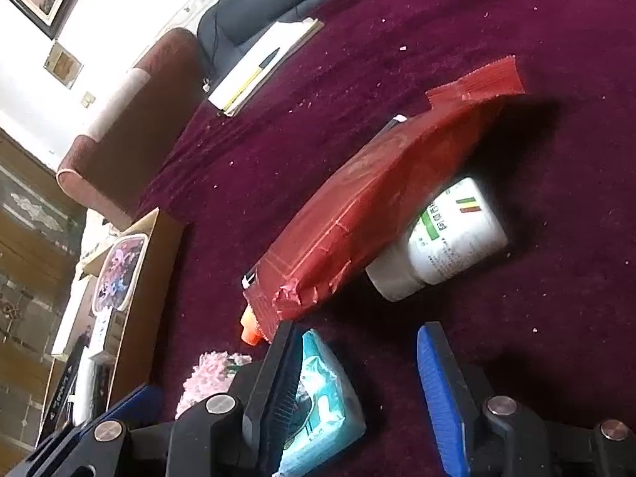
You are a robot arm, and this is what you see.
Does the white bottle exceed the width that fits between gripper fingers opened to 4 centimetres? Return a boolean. false
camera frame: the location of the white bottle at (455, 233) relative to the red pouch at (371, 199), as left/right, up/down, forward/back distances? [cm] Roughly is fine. right: 3 / down: 1 / back: 0
